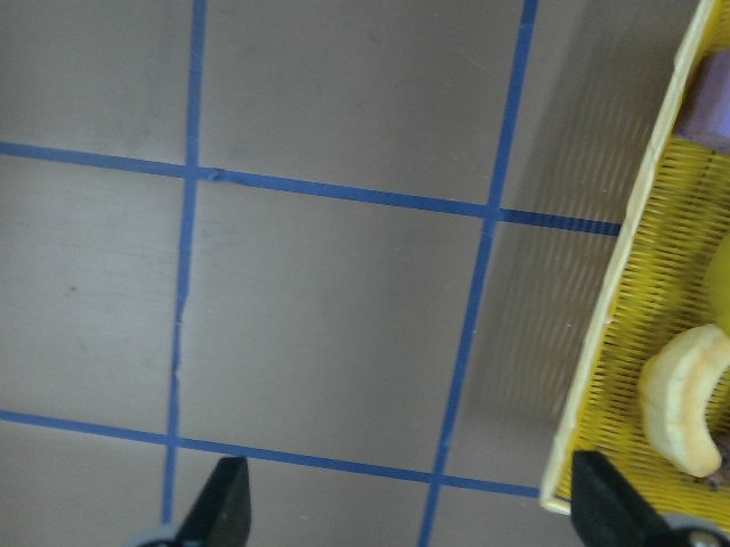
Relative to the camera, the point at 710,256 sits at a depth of 410 millimeters.
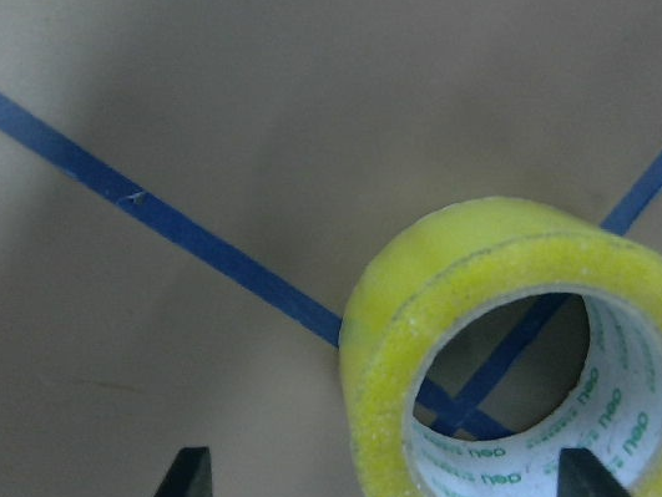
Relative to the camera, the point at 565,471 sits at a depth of 141 millimeters.
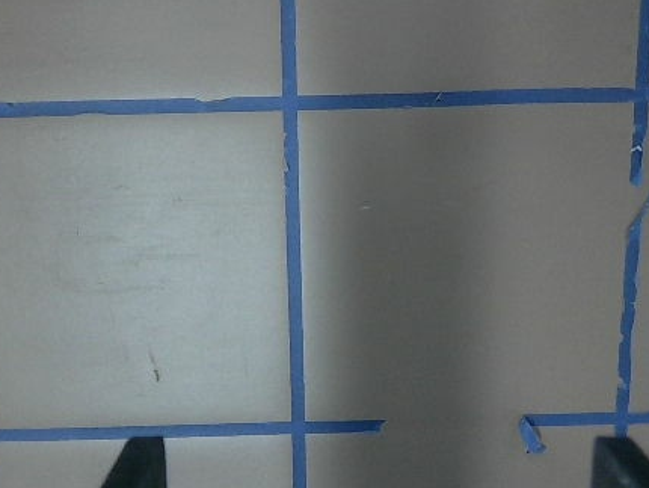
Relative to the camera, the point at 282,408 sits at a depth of 523 millimeters.
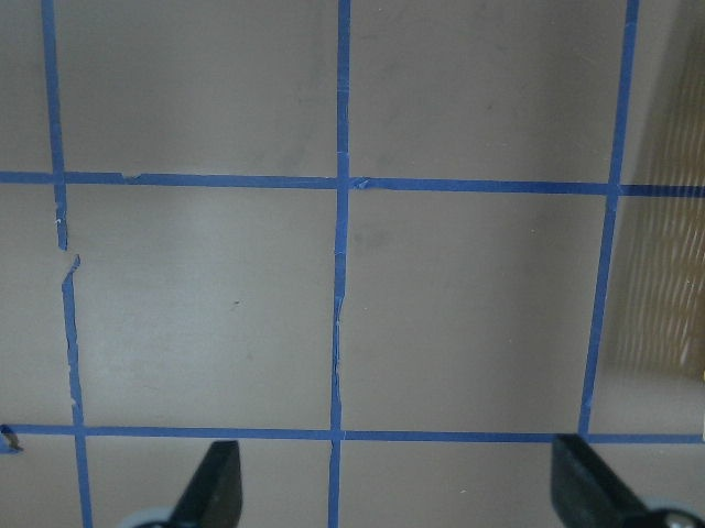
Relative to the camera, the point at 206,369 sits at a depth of 477 millimeters.
